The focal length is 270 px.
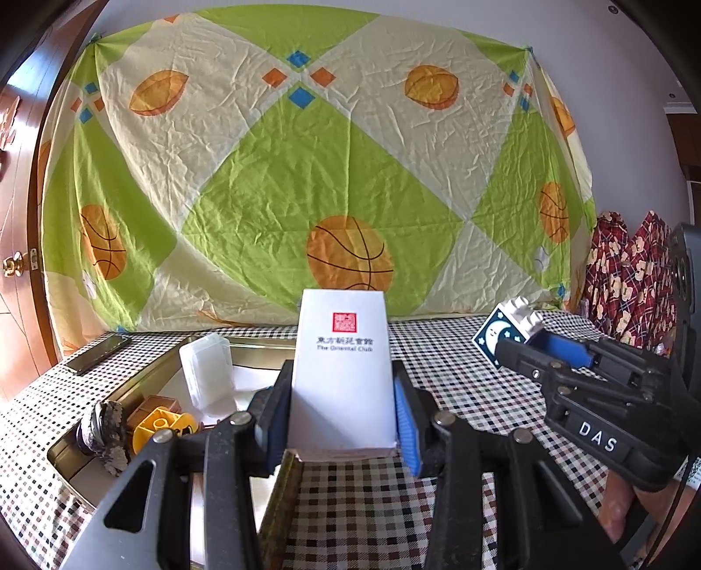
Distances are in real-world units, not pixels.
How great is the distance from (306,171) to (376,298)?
14.37 inches

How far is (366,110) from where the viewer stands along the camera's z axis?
398mm

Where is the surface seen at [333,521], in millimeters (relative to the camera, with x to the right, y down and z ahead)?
(-7, 154, 139)

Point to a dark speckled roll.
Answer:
[102,432]

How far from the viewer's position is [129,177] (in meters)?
0.362

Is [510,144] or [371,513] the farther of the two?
[510,144]

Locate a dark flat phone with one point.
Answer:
[94,353]

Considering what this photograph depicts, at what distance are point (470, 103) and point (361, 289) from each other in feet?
1.577

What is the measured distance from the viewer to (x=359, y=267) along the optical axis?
46.8 centimetres

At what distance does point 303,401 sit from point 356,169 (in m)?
0.423

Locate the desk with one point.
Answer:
(460,394)

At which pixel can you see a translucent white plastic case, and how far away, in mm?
(206, 376), 239 mm

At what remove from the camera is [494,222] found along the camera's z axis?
1.595ft

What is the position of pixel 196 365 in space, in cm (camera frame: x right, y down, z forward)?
(-14.4, 6.4, 23.0)

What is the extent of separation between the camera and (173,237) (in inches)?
16.49

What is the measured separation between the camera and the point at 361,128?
40.6 centimetres

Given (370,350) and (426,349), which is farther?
(426,349)

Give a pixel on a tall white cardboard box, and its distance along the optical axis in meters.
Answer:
(344,373), 0.104 meters

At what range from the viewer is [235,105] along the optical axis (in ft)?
1.170

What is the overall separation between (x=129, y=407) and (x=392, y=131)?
0.569m

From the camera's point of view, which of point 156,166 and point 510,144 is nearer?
point 156,166

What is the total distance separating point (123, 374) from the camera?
0.297 m

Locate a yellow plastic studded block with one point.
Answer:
[160,423]
